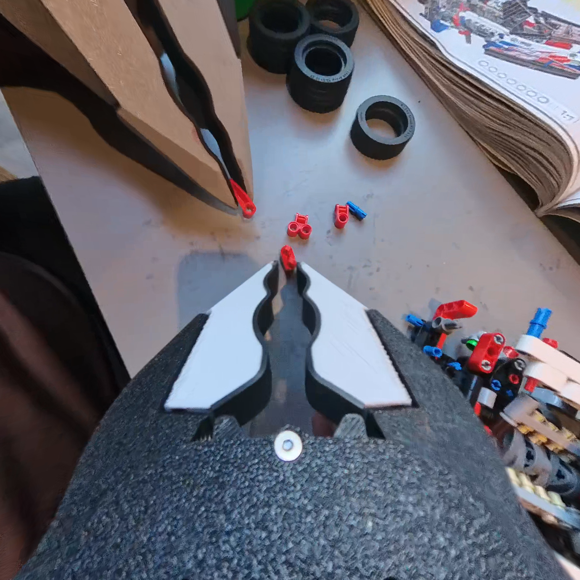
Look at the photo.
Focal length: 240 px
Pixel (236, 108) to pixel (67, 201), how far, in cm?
Straight line: 12.1 cm.
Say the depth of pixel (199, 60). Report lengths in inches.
It's roughly 4.2 in from the lens.
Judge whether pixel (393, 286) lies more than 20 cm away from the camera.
No
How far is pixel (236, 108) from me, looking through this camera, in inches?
4.7 in from the camera.
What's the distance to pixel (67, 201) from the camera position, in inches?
5.9 in.
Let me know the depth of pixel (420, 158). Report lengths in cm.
Approximately 18.3 cm.
